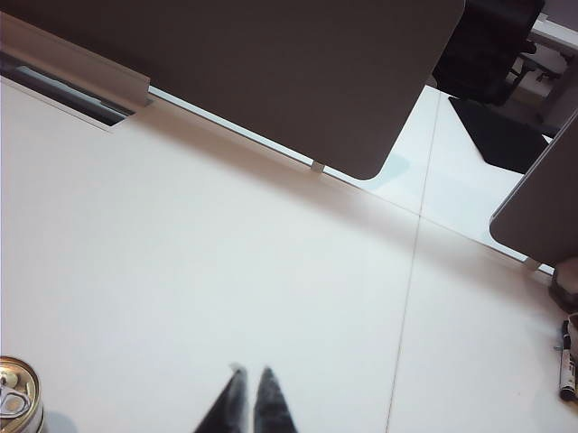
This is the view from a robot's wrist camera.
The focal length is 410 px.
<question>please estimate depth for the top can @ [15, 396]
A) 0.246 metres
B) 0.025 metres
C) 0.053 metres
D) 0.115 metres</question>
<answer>A</answer>
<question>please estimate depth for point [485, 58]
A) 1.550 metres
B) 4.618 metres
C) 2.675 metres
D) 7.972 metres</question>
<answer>C</answer>
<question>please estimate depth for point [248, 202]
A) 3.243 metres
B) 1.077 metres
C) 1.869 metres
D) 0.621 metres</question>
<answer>D</answer>
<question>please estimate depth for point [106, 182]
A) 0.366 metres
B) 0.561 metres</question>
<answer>B</answer>
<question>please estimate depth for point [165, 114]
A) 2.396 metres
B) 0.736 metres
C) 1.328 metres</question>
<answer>B</answer>
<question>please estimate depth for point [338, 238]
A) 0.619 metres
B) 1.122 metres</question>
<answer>A</answer>
